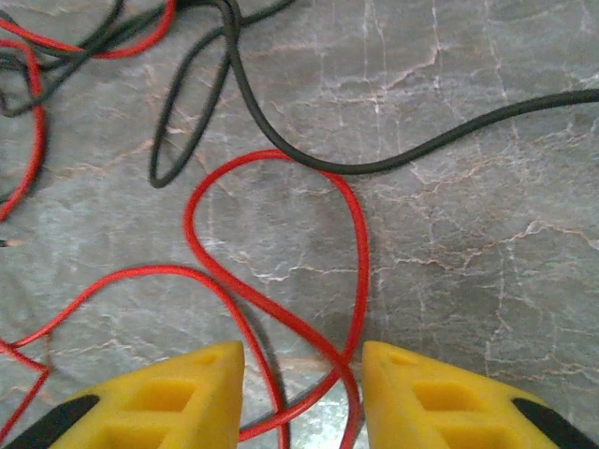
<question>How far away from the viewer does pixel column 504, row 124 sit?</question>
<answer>4.0 inches, roughly.</answer>
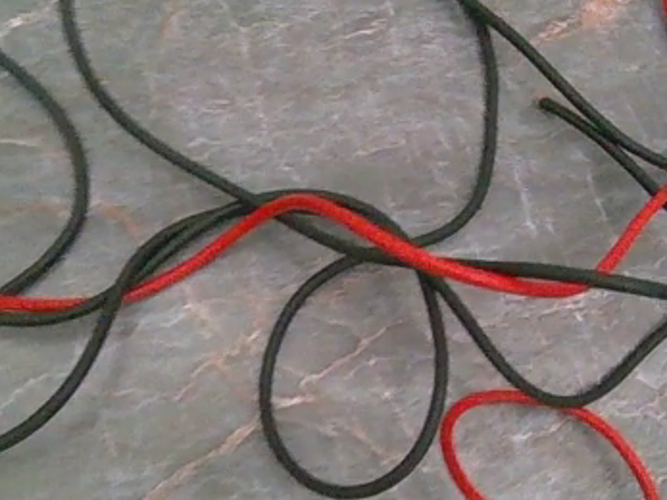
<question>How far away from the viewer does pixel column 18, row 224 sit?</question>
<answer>7.6 inches, roughly.</answer>
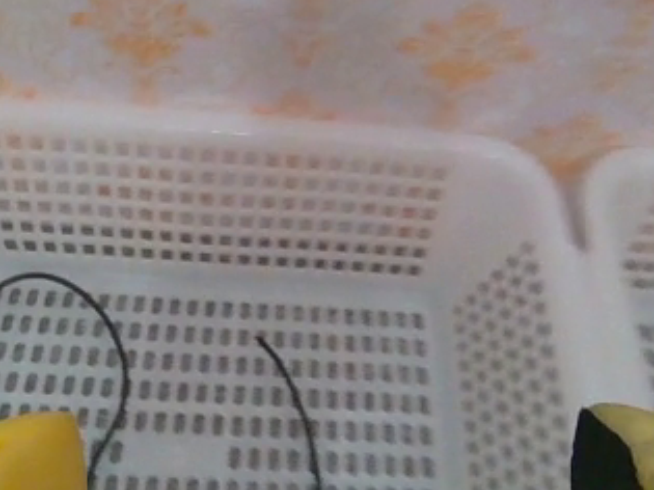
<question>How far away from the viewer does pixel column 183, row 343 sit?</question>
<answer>17.1 inches, roughly.</answer>
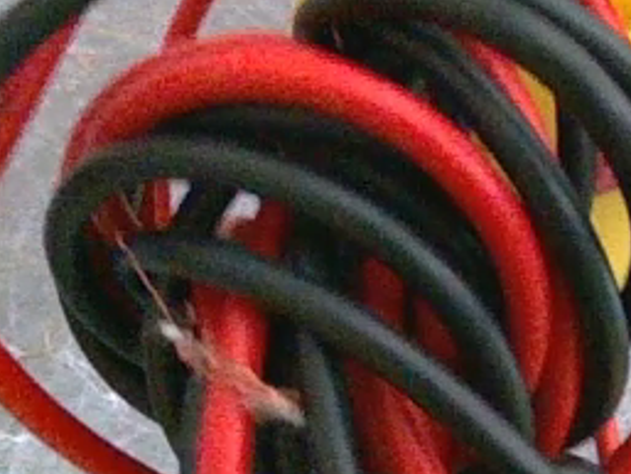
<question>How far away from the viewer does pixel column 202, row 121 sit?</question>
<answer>2.7 inches, roughly.</answer>
